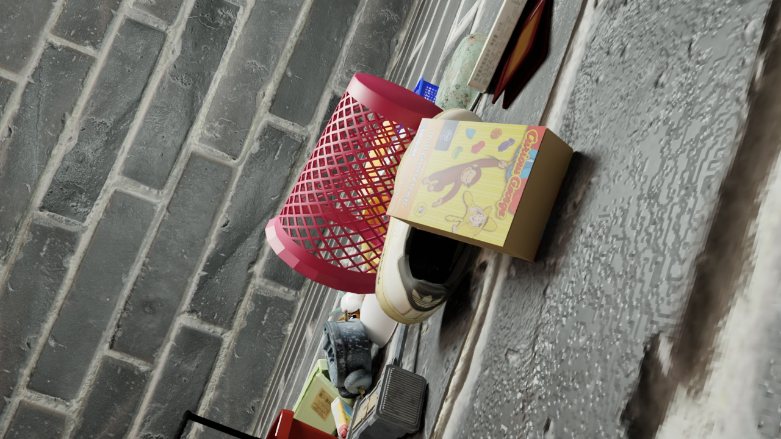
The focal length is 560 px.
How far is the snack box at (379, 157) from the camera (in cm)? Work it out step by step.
Opposite edges: (390, 121), (365, 201)
Real size across the line of sight ~ 16.6 cm
Size in pixels = sqrt((390 - 365)**2 + (201 - 121)**2) = 84 px
Distance from the camera = focal length * real size / size in pixels = 560 * 16.6 / 84 = 110.7 cm
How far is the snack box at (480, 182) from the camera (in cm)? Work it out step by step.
Opposite edges: (404, 154), (556, 198)
Real size across the line of sight ~ 12.5 cm
Size in pixels = sqrt((556 - 404)**2 + (198 - 154)**2) = 158 px
Distance from the camera = focal length * real size / size in pixels = 560 * 12.5 / 158 = 44.3 cm
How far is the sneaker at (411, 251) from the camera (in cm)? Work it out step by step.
Opposite edges: (463, 108), (408, 324)
Real size across the line of sight ~ 21.9 cm
Size in pixels = sqrt((463 - 408)**2 + (324 - 108)**2) = 223 px
Distance from the camera = focal length * real size / size in pixels = 560 * 21.9 / 223 = 55.0 cm
